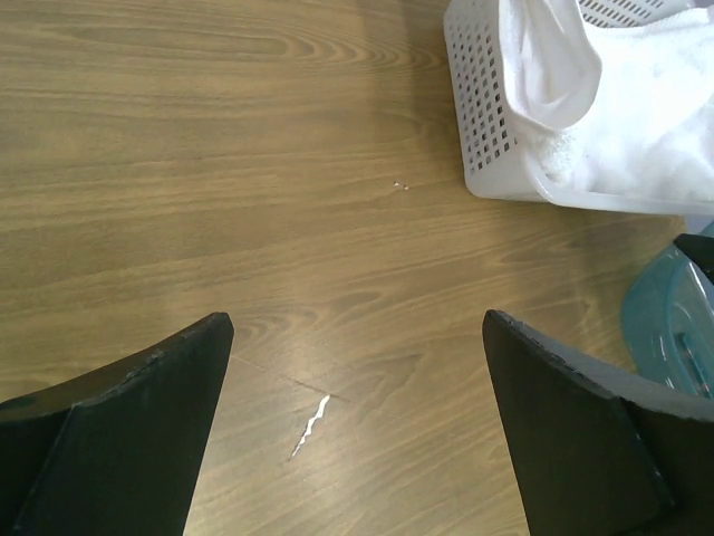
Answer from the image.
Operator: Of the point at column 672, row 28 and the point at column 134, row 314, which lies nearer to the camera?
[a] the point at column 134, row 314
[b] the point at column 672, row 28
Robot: [a]
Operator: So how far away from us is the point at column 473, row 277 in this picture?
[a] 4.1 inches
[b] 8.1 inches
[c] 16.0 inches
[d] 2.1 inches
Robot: [c]
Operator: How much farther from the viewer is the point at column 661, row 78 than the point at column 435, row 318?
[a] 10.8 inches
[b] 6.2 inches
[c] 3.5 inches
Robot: [c]
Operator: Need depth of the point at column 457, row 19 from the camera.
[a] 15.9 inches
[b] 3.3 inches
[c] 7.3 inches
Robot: [a]
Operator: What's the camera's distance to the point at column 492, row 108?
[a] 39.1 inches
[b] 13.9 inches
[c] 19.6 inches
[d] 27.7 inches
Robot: [b]
